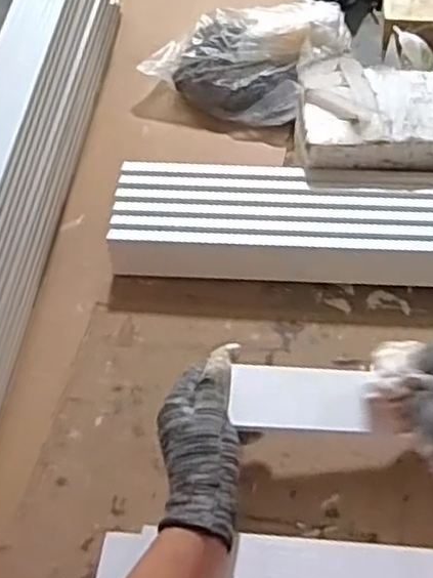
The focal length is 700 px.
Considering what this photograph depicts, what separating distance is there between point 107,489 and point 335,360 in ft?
0.751

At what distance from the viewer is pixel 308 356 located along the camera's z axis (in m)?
0.699

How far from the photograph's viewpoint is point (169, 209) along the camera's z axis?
2.457ft

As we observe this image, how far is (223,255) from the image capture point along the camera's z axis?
748 mm

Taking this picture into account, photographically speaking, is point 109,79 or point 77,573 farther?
point 109,79

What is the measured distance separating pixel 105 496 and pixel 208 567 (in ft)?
0.568

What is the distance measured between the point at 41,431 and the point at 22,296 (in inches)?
4.98

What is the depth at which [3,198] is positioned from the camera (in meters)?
0.631

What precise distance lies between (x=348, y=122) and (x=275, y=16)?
205mm

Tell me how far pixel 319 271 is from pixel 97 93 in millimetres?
351

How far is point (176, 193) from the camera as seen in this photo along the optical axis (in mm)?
758

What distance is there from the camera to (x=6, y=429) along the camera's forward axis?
70.3cm

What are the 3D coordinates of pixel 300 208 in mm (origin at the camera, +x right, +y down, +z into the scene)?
(88, -85, 737)

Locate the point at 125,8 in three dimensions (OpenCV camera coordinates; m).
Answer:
(-0.127, -0.380, 0.929)

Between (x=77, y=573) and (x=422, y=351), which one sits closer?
(x=422, y=351)

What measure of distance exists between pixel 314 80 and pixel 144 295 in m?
0.287

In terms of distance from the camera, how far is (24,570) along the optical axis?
65.6 centimetres

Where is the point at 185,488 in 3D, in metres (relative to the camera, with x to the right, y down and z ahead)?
(-0.018, 0.135, 0.537)

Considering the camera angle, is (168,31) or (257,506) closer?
(257,506)

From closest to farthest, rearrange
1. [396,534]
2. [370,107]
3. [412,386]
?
[412,386] → [396,534] → [370,107]

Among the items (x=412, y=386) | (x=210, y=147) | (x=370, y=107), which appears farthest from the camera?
(x=210, y=147)

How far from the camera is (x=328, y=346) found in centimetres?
70.2

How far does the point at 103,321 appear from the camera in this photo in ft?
2.441
